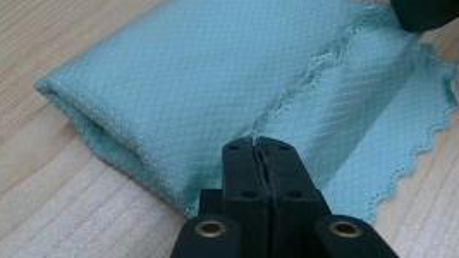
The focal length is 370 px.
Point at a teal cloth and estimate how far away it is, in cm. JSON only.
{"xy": [262, 57], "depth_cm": 14.3}
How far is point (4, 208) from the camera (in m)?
0.13
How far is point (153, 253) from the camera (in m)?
0.12
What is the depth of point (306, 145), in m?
0.12
